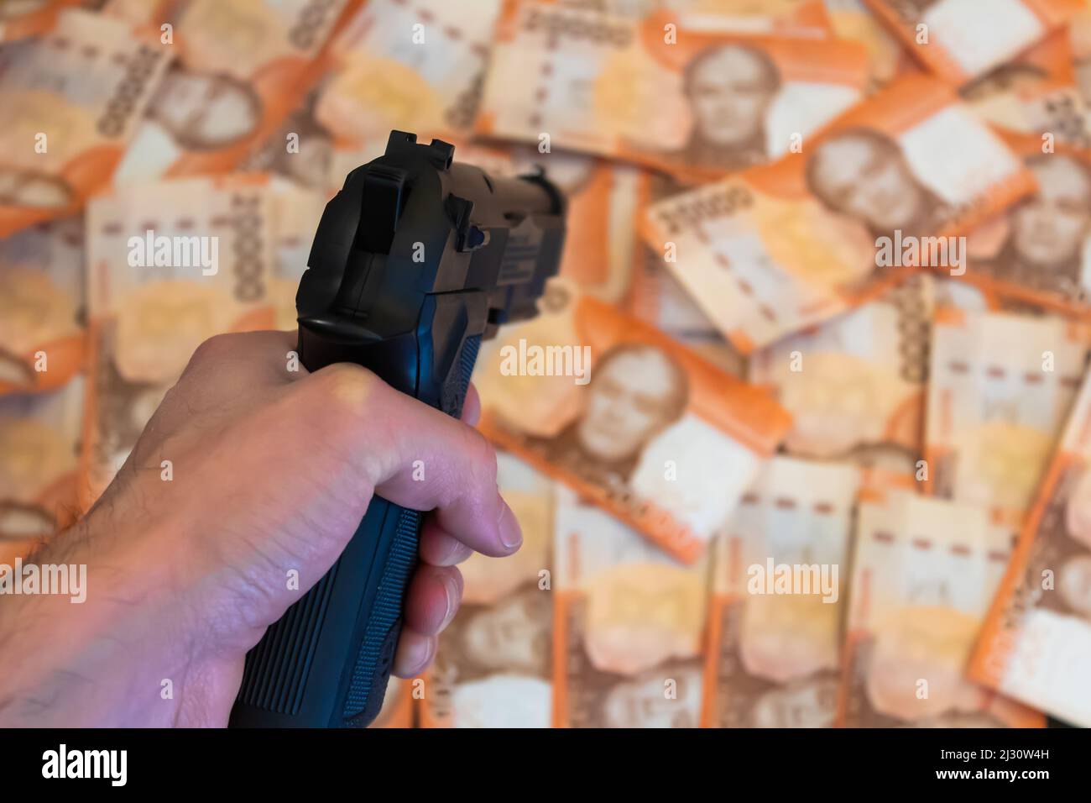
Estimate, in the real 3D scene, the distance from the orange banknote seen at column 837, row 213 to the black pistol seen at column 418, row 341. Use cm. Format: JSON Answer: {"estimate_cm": 23.3}
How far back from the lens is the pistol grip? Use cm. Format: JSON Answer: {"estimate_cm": 28.0}
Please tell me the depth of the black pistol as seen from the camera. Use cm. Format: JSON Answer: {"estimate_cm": 27.5}
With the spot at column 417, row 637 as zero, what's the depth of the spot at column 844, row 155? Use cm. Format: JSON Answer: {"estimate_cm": 13.0}
